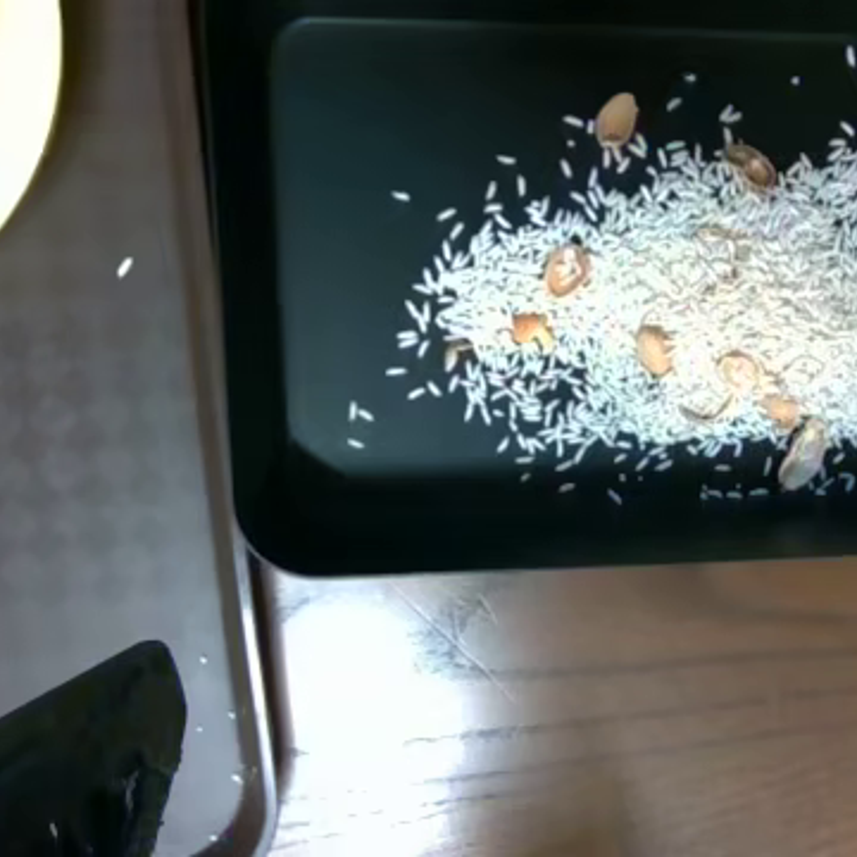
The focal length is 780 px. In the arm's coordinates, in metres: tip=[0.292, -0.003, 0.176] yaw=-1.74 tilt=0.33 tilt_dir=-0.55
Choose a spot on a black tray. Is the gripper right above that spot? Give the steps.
Black tray: at (377, 96)
Spot straight below the gripper: (466, 459)
Gap right in the picture ~ -0.029 m
Gap up in the picture ~ 0.124 m
Picture right, in the arm's axes = (cos(yaw), sin(yaw)) = (cos(-1.74), sin(-1.74)) = (-0.168, -0.986)
Picture up, in the arm's axes = (-sin(yaw), cos(yaw)) = (0.986, -0.168)
Move = gap right * picture right + gap up * picture up = -0.029 * (-0.168, -0.986) + 0.124 * (0.986, -0.168) = (0.127, 0.008) m
New position = tip + move = (0.292, -0.003) + (0.127, 0.008) = (0.419, 0.005) m
Length of the move = sqrt(0.127**2 + 0.008**2) = 0.127 m
Lined up (within 0.02 m)? 0.127 >= 0.02, so no
